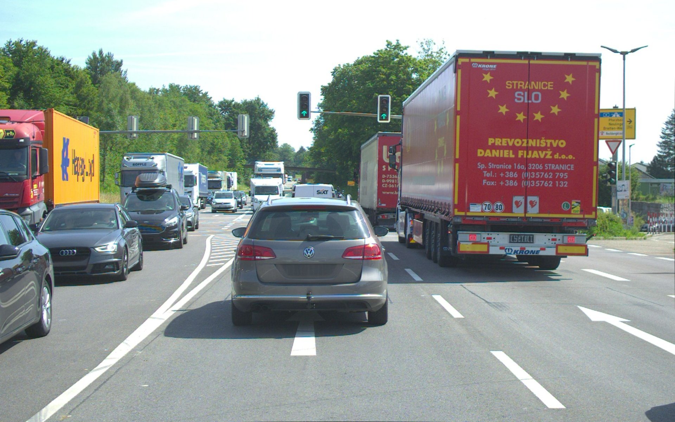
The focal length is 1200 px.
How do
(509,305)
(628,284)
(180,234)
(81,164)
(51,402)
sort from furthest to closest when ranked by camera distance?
(81,164), (180,234), (628,284), (509,305), (51,402)

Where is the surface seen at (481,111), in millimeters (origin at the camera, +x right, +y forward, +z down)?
(2528, 20899, -1642)

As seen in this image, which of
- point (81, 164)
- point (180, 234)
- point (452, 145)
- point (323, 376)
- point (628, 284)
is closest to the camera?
point (323, 376)

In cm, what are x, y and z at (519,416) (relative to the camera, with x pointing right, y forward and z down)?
(127, 829, 144)

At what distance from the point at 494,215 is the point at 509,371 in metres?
10.7

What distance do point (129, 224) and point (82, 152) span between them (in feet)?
50.9

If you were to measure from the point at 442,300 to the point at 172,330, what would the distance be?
186 inches

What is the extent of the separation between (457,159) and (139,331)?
9.85 meters

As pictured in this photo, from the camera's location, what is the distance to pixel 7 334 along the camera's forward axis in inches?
432

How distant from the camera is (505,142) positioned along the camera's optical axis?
20884 millimetres

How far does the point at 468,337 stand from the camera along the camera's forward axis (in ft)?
42.0

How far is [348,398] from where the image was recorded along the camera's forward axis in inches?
359

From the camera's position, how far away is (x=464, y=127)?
20.7 m

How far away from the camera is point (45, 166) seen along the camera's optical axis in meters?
32.0

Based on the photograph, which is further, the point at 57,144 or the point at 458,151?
the point at 57,144

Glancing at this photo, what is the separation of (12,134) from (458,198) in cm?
1478

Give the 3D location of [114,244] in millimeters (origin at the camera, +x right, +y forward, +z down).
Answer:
(-3953, 21525, 664)

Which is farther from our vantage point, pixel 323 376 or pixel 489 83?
pixel 489 83

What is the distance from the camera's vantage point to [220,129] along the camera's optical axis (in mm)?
69550

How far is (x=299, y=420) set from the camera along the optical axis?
26.6 ft

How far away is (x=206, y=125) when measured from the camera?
69.9 m

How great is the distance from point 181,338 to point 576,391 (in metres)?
4.83

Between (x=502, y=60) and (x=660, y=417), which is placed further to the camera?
(x=502, y=60)
